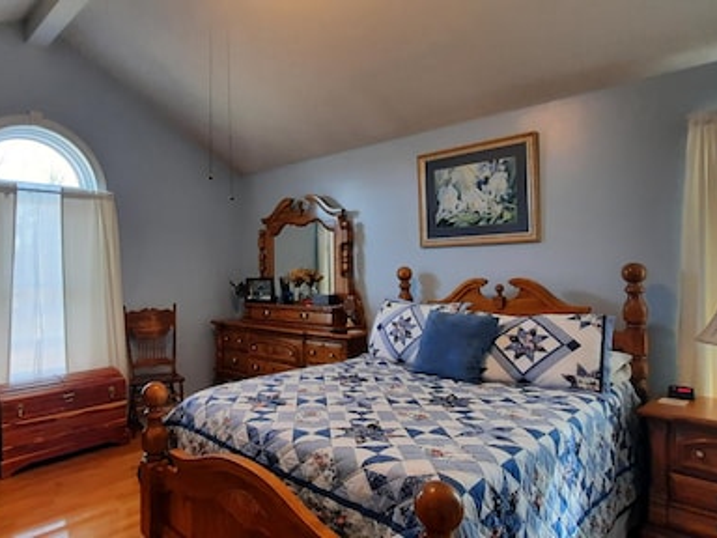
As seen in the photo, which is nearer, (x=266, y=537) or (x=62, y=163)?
(x=266, y=537)

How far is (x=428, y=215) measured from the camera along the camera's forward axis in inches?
138

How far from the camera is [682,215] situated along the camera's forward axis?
264 cm

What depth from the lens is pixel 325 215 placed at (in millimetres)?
4013

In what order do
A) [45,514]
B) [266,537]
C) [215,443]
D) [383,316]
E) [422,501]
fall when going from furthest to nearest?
[383,316], [45,514], [215,443], [266,537], [422,501]

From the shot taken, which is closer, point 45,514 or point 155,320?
point 45,514

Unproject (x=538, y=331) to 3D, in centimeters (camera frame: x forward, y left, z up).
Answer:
(260, -86, -31)

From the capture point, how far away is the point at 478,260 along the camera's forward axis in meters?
3.33

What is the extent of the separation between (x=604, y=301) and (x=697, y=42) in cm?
128

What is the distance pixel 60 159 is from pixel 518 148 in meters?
3.24

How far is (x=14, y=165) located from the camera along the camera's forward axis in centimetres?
328

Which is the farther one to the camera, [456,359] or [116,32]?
[116,32]

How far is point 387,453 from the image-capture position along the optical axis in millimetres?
1532

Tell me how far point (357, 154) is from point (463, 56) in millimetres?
1236

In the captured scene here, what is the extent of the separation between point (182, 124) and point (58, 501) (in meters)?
3.05

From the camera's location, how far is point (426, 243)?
353 centimetres

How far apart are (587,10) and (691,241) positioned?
117 cm

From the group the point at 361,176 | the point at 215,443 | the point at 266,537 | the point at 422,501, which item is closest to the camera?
the point at 422,501

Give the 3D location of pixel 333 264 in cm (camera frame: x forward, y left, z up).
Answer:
(398, 22, 4)

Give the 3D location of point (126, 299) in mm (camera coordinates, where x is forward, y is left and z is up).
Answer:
(3876, 1926, -254)

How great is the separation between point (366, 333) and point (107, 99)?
9.13ft

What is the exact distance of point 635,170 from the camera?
2798 millimetres

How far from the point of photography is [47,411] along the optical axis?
2.98 metres
